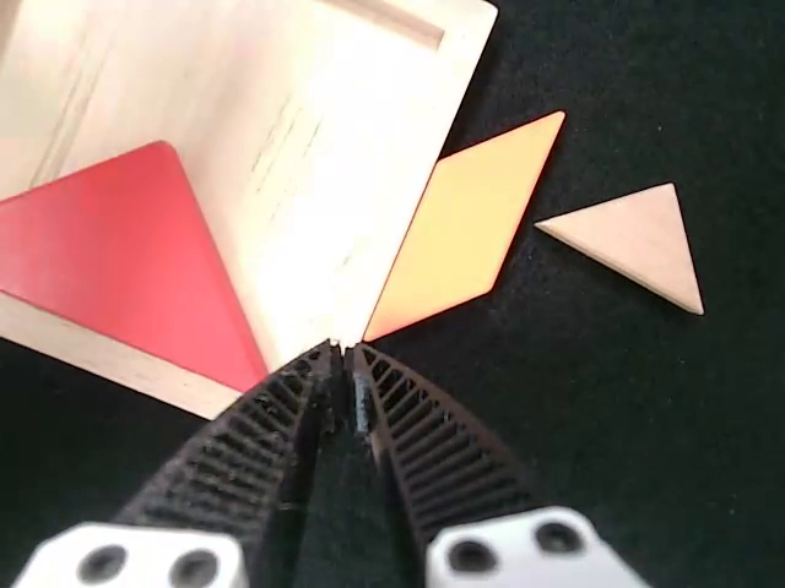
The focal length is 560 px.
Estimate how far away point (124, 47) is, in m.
0.14
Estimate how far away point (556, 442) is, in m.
0.15
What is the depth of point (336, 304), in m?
0.14
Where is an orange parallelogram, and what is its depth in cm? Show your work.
Pixel: (472, 234)
Edges: (418, 207), (509, 246)
Apparent size = √((509 - 418)² + (246 - 207)²) = 99 px
True size ≈ 2.5 cm
Depth = focal length · true size / apparent size = 560 · 2.5 / 99 = 14.1 cm
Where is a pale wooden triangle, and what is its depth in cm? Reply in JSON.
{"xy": [632, 239], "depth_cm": 14.1}
